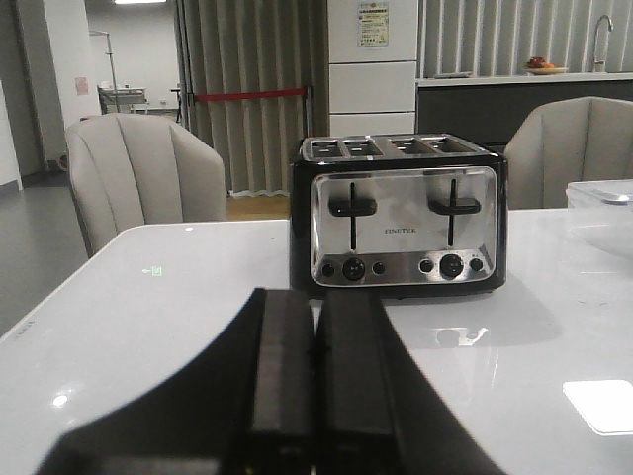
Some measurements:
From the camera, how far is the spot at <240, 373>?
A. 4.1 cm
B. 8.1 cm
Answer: B.
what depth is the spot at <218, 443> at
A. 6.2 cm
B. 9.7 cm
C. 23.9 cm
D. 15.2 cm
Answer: A.
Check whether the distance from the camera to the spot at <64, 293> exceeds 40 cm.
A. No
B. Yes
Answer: B.
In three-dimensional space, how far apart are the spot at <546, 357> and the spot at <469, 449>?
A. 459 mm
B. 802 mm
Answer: A.
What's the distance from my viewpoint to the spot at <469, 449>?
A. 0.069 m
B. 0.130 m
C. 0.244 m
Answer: A.
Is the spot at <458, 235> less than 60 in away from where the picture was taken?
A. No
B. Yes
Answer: B.
